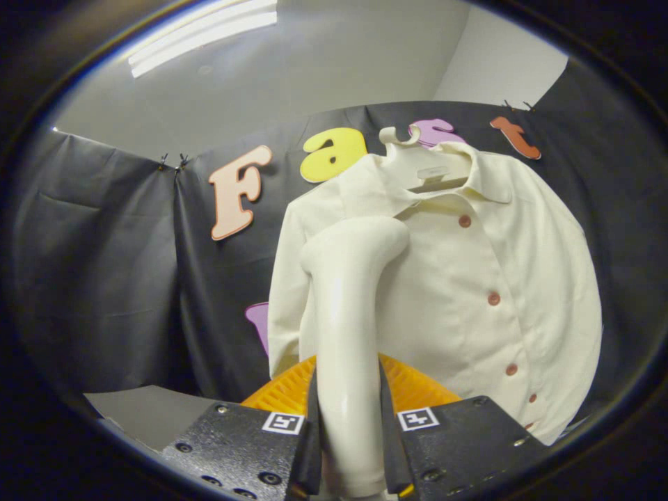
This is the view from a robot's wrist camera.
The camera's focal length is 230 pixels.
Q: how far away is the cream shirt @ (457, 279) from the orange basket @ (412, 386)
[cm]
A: ~14.6 centimeters.
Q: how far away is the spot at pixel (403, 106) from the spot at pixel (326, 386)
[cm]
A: ~99.8 centimeters.
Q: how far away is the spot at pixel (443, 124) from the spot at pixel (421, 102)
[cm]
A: ~19.6 centimeters.
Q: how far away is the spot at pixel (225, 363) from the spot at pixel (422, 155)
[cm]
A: ~75.2 centimeters.
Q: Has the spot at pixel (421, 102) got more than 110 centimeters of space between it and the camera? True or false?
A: False.
